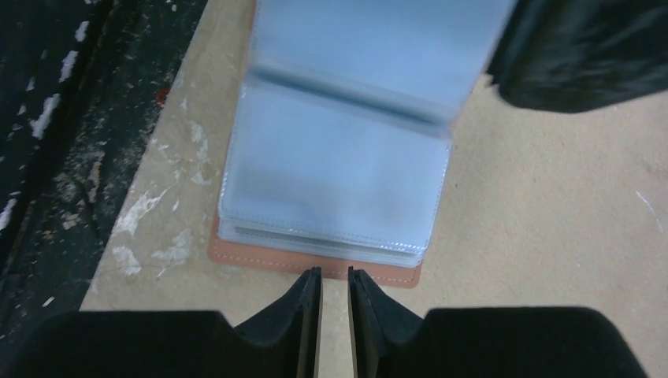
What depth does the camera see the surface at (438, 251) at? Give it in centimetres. 18.3 centimetres
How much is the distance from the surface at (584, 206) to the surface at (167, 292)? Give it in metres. 0.230 metres
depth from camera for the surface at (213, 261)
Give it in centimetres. 15.9 centimetres
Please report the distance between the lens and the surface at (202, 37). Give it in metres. 0.144 metres
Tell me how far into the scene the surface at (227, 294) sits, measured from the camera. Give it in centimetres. 16.3 centimetres
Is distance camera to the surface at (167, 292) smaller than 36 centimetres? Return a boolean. true
